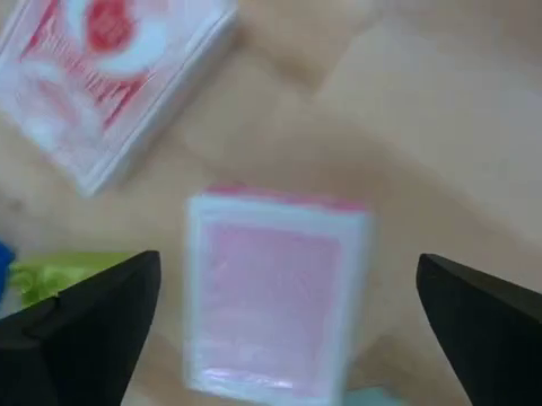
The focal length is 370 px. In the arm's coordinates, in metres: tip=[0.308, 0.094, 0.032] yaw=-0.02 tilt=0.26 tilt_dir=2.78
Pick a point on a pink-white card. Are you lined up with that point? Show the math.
Pink-white card: pixel (273, 294)
Spot straight below the gripper: (303, 235)
Gap right in the image ≈ -0.011 m
Gap up in the image ≈ -0.025 m
Image right, in the arm's axes = (cos(yaw), sin(yaw)) = (cos(-0.02), sin(-0.02)) = (1.000, -0.020)
Image up, in the arm's axes = (-sin(yaw), cos(yaw)) = (0.020, 1.000)
Move = gap right · image right + gap up · image up = -0.011 · (1.000, -0.020) + (-0.025) · (0.020, 1.000) = (-0.011, -0.025) m
Goal = tip + move = (0.308, 0.094) + (-0.011, -0.025) = (0.297, 0.069) m
Distance to move = √((-0.011)² + (-0.025)²) = 0.027 m
Lined up (within 0.02 m)? 0.027 ≥ 0.02, so no
